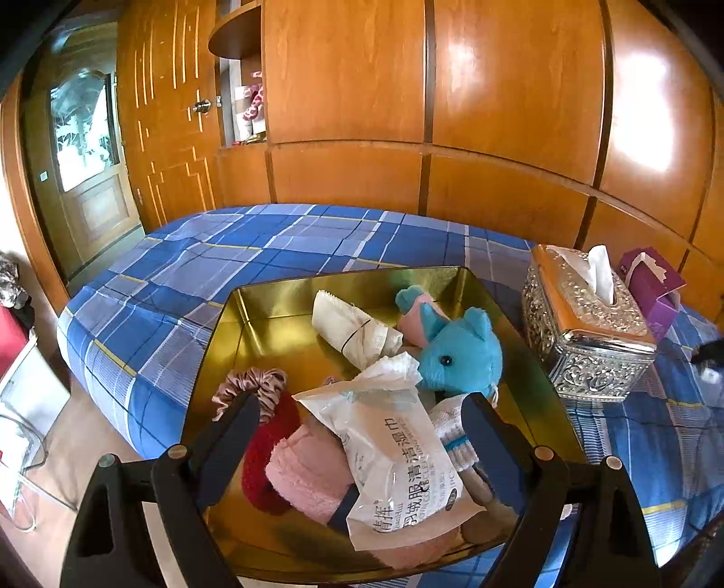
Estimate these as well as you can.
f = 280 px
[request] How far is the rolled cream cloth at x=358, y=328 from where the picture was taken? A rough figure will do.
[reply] The rolled cream cloth at x=358, y=328 sits about 0.25 metres away.
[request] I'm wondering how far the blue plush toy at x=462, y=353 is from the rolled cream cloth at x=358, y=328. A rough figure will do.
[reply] roughly 0.10 metres
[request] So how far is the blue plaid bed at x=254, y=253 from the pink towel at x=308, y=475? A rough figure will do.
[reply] 0.41 metres
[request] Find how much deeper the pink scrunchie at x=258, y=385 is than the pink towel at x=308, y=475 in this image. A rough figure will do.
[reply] Around 0.05 metres deeper.
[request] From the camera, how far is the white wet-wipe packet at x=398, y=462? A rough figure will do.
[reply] 0.13 metres from the camera.
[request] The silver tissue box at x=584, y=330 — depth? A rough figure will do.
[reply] I'd say 0.17 metres.
